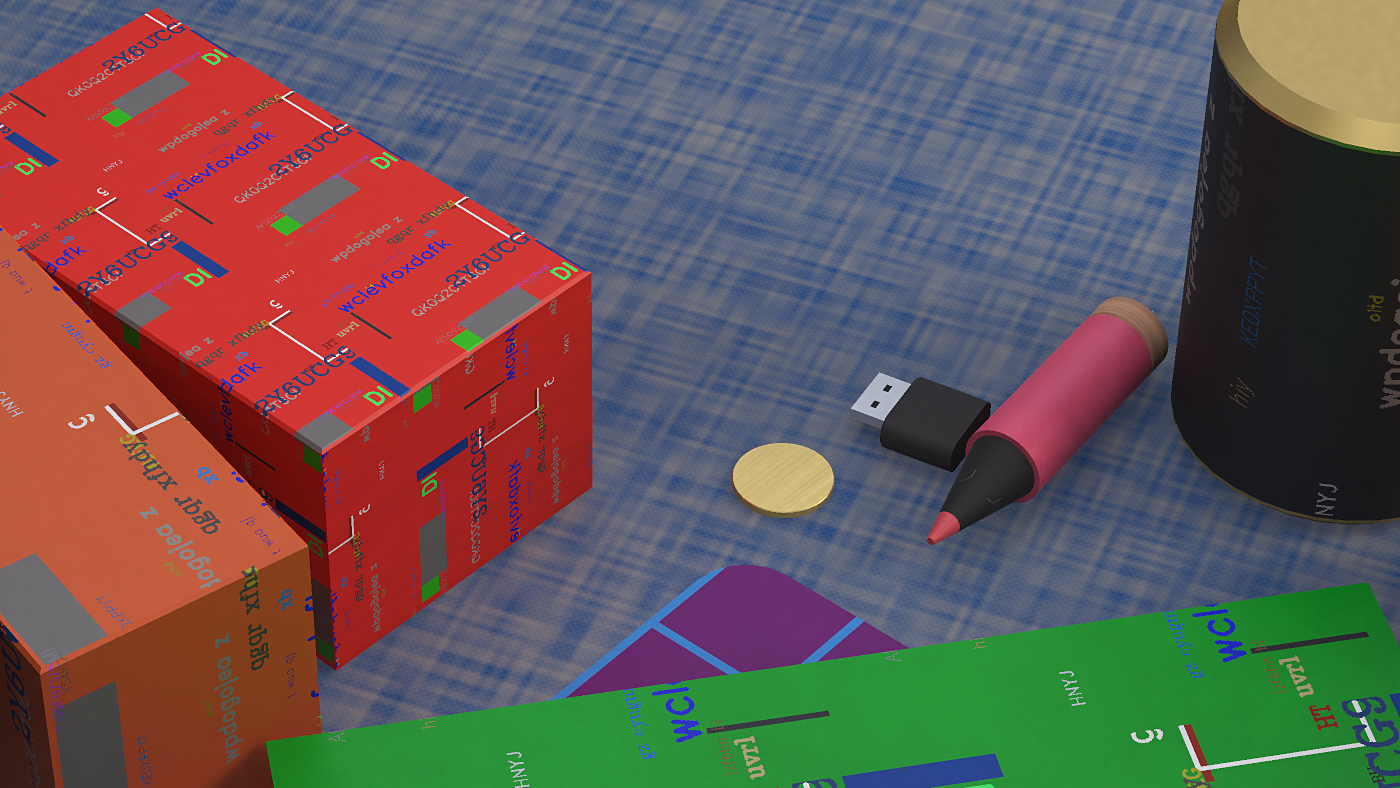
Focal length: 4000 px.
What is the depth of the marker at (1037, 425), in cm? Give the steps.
Actual size ~ 1.9 cm
Endpoints: (1009, 398), (1070, 457)
Size in pixels = sqrt((1070 - 1009)**2 + (457 - 398)**2) = 85 px
Distance = focal length * actual size / size in pixels = 4000 * 1.9 / 85 = 89.4 cm
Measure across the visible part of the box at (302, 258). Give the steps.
Actual size ~ 14.9 cm
Endpoints: (130, 22), (511, 544)
Size in pixels = sqrt((511 - 130)**2 + (544 - 22)**2) = 646 px
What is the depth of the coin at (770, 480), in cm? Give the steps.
Actual size ~ 2.2 cm
Endpoints: (732, 480), (834, 480)
Size in pixels = 834 - 732 = 102 px
Distance = focal length * actual size / size in pixels = 4000 * 2.2 / 102 = 86.3 cm
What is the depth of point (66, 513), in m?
0.763
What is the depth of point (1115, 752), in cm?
78.3
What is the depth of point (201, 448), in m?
0.778
